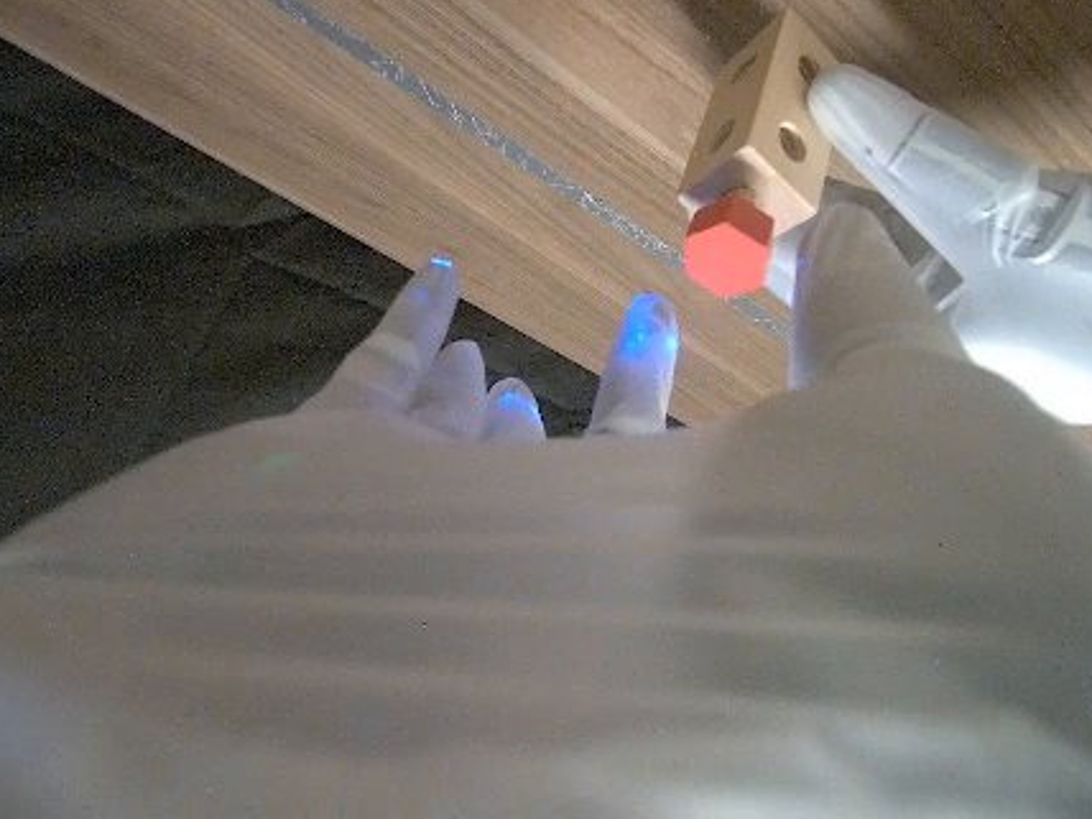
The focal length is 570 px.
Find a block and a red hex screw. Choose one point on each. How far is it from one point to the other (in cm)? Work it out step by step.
Block: at (769, 116), depth: about 14.8 cm
Red hex screw: at (728, 246), depth: about 14.9 cm
Offset across the image: about 3.3 cm
Depth offset = 14.9 - 14.8 = 0.1 cm
Distance = sqrt(offset across the image^2 + depth offset^2) = sqrt(3.3^2 + 0.1^2) = 3.3 cm
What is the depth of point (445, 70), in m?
0.338
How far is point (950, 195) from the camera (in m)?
0.144
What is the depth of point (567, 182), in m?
0.391
